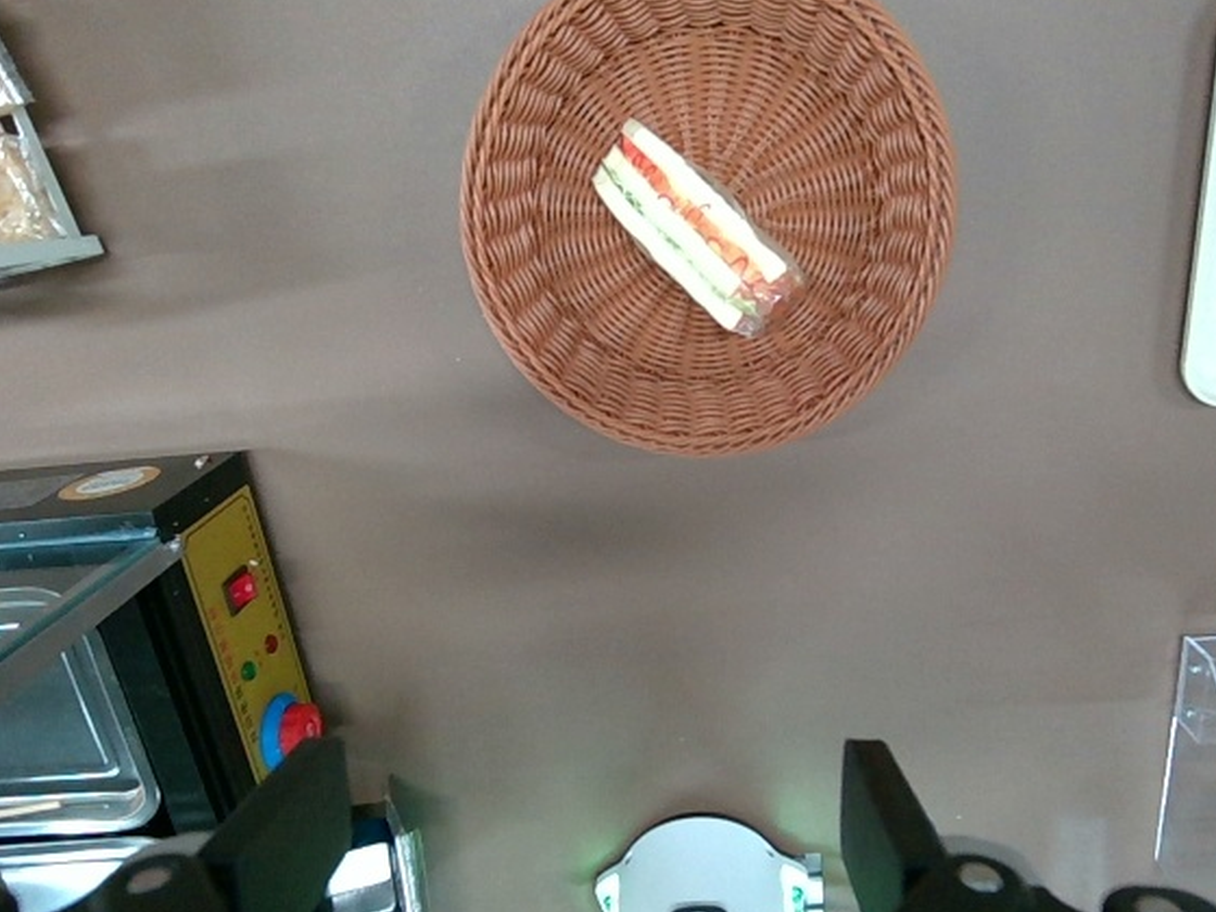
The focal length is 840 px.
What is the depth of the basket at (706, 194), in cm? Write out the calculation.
Real size ≈ 28.9 cm
Edge pixels: (463, 203), (954, 203)
Apparent size = 954 − 463 = 491 px
Distance = focal length × real size / apparent size = 840 × 28.9 / 491 = 49.4 cm
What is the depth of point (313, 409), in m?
0.603
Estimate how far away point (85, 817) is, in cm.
58.0
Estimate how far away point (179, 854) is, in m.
0.110
